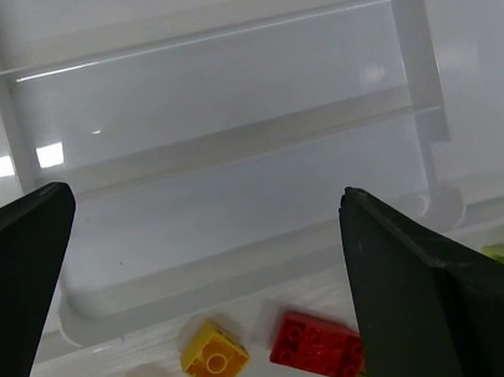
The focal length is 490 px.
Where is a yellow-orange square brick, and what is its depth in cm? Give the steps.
Location: (213, 360)
Edges: (192, 342), (236, 375)
Span in the image = √((236 − 192)² + (375 − 342)²) = 55 px
True span ≈ 3.6 cm
Depth = focal length × true span ÷ span in the image = 490 × 3.6 ÷ 55 = 32.1 cm
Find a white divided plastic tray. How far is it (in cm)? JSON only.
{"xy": [199, 36], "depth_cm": 31.5}
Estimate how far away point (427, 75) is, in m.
0.323
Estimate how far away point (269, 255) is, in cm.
33.2
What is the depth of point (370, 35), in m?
0.339
